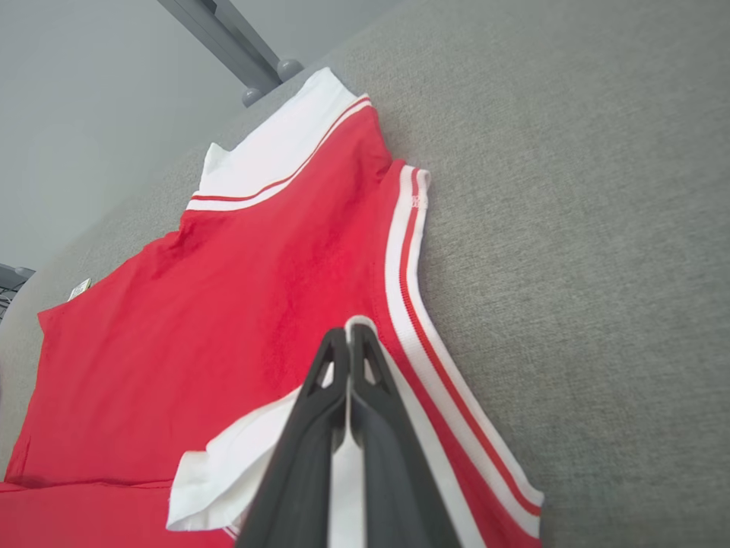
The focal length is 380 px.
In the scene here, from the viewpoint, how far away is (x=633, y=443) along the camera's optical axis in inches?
4.63

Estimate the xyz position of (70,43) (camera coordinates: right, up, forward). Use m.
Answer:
(-0.416, 0.326, 0.514)

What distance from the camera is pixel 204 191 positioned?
0.889ft

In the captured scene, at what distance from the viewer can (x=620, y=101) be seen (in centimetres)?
16.3

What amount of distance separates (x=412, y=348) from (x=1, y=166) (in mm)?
936

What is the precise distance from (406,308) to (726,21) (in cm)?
17.3

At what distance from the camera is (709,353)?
11.7 cm

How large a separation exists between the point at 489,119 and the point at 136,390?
273 millimetres

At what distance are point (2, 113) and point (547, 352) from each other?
0.864 m

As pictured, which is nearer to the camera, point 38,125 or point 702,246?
point 702,246

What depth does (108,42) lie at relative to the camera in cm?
52.2

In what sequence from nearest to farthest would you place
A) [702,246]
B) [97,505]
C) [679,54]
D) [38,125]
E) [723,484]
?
[723,484], [702,246], [679,54], [97,505], [38,125]

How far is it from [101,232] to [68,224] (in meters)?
0.595

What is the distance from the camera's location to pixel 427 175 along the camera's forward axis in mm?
188

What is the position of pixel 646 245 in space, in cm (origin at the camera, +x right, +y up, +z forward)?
(9.9, 1.0, 13.7)

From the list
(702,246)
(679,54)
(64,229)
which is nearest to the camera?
(702,246)

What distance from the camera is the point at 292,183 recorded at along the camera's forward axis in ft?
0.745

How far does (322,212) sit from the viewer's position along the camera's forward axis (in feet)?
0.660

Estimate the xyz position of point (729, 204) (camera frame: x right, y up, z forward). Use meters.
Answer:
(0.122, 0.023, 0.130)

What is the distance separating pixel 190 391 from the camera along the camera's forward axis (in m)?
0.215

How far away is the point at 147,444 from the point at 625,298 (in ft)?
0.860

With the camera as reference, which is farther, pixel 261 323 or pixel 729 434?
pixel 261 323

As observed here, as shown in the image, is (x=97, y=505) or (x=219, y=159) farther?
(x=219, y=159)
